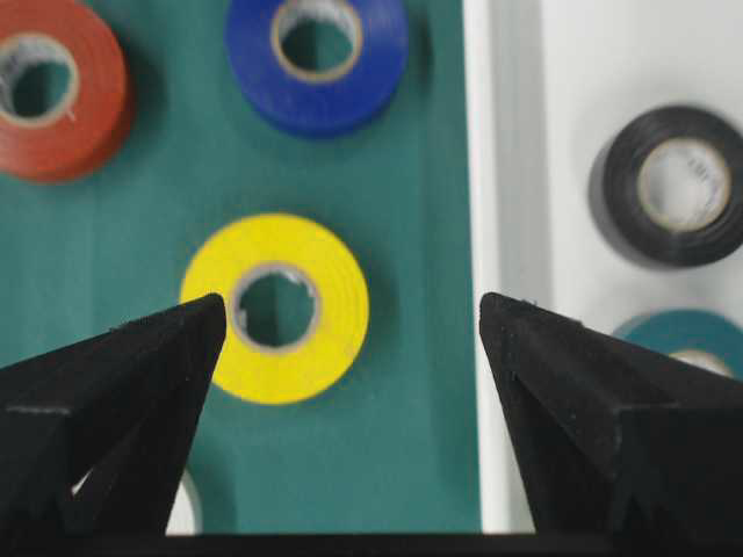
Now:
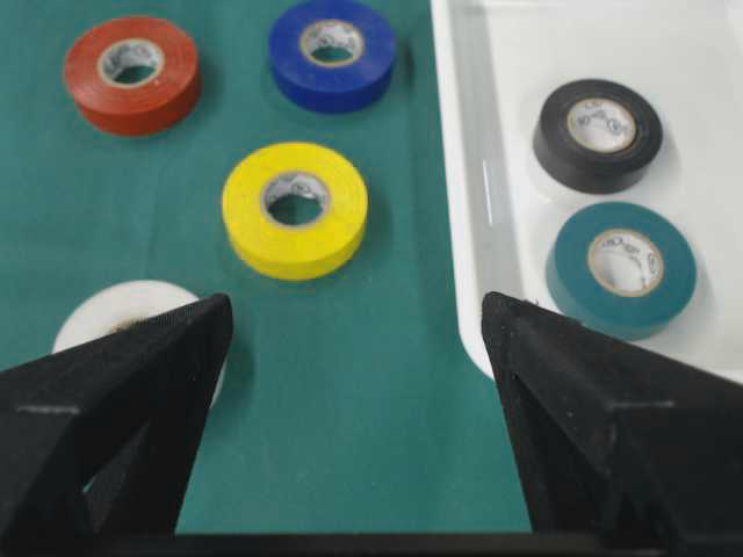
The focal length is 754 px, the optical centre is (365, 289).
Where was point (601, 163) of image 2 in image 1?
[677, 248]
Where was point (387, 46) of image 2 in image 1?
[396, 43]
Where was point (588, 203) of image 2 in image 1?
[649, 281]
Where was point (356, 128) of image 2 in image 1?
[353, 163]
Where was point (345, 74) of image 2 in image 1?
[336, 93]
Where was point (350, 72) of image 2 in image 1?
[342, 88]
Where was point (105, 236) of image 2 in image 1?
[32, 343]
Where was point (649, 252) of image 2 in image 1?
hidden
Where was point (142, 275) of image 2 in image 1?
hidden
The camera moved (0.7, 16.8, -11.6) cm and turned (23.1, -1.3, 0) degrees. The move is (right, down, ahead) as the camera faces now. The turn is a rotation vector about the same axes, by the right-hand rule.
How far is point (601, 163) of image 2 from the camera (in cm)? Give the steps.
Same point in image 1: (677, 248)
Lens distortion: small
Without the rotation = (677, 248) rotated by (-23.1, 1.3, 0) degrees = (718, 564)
Parallax in y = 564 - 163 = 401 px
Pixels from centre = 564 - 289 = 275 px
Depth = (focal length × move down - pixels from centre × move ahead) / parallax = (754 × 16.8 - 275 × (-11.6)) / 401 = (12667.2 - (-3190)) / 401 = 15857.2 / 401 = 39.5 cm
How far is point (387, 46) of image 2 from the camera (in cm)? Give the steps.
Same point in image 1: (396, 43)
Lens distortion: small
Without the rotation = (396, 43) rotated by (-23.1, 1.3, 0) degrees = (412, 355)
Parallax in y = 355 - 46 = 309 px
Pixels from centre = 355 - 289 = 66 px
Depth = (focal length × move down - pixels from centre × move ahead) / parallax = (754 × 16.8 - 66 × (-11.6)) / 309 = (12667.2 - (-765.6)) / 309 = 13432.8 / 309 = 43.5 cm
